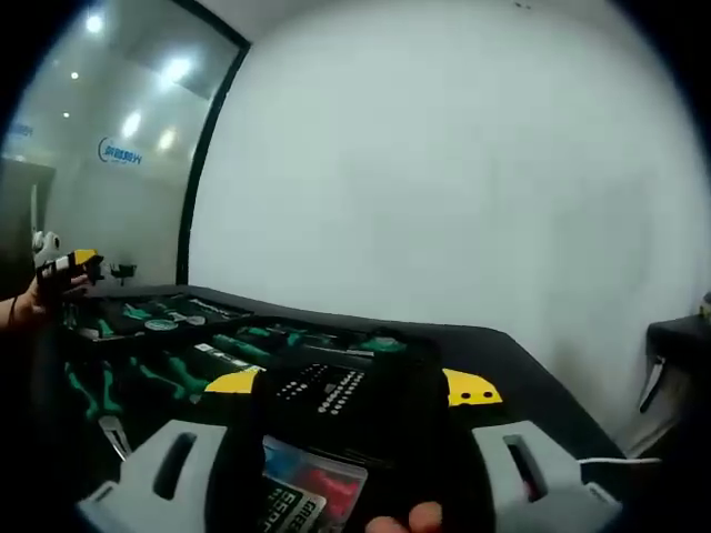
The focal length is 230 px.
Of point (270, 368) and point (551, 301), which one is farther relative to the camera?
point (551, 301)

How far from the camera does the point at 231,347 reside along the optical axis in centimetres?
23.7

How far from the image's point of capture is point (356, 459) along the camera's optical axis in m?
0.095

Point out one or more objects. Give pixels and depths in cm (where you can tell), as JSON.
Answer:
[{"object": "black bit case", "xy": [333, 412], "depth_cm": 14.3}, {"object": "open toolbox", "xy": [167, 334], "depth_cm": 21.4}, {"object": "glass partition", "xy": [110, 146]}]

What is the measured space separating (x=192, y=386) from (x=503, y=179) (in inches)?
27.52

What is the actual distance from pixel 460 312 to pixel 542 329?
24.5 centimetres

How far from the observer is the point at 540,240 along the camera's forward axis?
1.483 ft

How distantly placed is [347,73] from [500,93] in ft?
1.761

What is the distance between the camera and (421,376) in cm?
20.0

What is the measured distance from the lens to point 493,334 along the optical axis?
43.3 cm

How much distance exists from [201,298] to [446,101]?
0.850m

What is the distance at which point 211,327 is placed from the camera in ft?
0.941

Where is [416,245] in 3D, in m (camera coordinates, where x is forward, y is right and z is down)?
(0.573, 0.157, -0.050)

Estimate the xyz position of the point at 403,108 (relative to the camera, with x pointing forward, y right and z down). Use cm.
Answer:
(57.9, 15.1, -47.3)

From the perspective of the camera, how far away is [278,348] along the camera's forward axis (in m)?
0.259

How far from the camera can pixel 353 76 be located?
63.9 cm

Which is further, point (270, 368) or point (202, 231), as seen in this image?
point (202, 231)

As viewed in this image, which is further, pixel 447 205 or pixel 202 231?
pixel 202 231
